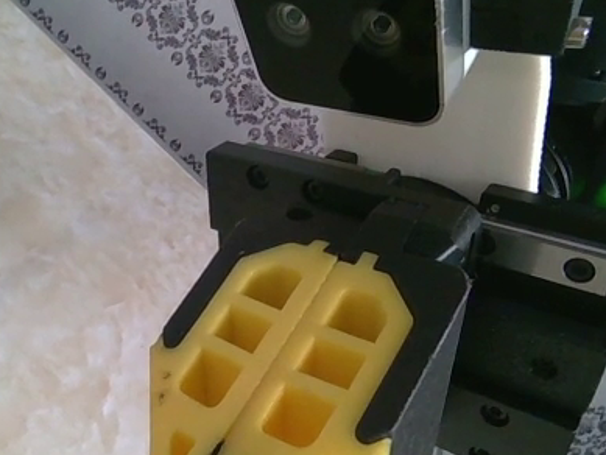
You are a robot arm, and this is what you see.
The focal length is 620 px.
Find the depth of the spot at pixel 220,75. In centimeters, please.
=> 67.8 cm
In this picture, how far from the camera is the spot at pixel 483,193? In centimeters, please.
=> 14.6 cm
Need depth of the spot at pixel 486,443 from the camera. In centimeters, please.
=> 15.4 cm
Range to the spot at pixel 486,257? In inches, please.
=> 5.7 in
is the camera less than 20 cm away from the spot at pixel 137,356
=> no
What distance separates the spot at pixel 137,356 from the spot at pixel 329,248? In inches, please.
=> 12.7 in
